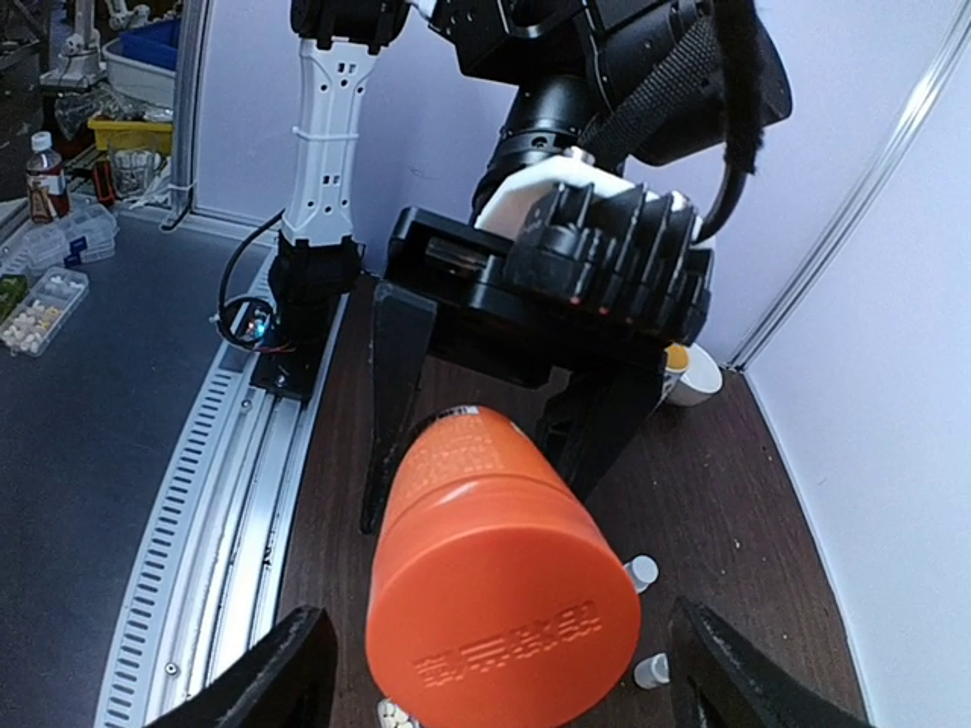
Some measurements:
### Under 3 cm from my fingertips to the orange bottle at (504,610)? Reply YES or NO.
YES

